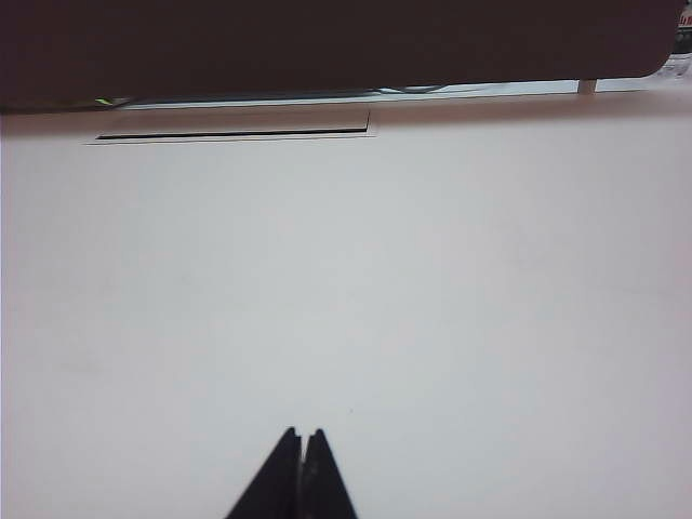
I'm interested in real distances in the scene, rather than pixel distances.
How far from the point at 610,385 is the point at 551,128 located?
42.0cm

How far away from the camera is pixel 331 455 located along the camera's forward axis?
0.245 m

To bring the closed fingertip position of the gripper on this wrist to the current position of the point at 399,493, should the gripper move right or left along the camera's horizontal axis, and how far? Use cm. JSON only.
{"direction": "right", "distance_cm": 3.1}

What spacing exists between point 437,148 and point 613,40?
31.2cm

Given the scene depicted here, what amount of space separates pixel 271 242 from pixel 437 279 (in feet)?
0.482

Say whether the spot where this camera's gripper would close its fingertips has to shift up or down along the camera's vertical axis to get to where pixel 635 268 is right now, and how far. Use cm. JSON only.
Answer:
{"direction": "up", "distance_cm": 2.9}

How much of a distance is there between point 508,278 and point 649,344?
9.6 centimetres

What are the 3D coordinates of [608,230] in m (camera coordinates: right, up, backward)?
(0.209, 0.022, -0.404)

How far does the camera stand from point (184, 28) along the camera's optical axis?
692 millimetres

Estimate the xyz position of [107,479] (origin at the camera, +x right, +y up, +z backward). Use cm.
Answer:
(-12.0, -10.9, -24.2)

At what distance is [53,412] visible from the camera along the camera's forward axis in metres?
0.280

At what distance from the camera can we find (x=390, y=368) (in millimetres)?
291

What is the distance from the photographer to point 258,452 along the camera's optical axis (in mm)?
250

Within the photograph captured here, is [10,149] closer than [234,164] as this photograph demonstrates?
No

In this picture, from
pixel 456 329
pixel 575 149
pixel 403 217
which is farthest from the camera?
pixel 575 149

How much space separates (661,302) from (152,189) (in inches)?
18.59

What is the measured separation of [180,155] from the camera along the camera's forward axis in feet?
1.980

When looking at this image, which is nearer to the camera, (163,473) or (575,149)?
(163,473)

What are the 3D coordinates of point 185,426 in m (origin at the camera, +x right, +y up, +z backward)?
(-0.090, -0.091, -0.266)

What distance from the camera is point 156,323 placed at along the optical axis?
0.339 metres

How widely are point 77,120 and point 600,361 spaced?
0.777 metres

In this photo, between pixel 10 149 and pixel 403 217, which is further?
pixel 10 149

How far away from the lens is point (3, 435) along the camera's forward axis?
0.879ft

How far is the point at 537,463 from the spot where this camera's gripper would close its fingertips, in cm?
18.1

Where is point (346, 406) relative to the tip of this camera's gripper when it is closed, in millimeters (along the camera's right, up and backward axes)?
(6, -44, -175)

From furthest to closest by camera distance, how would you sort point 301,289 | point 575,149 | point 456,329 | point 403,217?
point 575,149
point 403,217
point 301,289
point 456,329

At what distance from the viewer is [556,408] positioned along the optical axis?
26.1cm
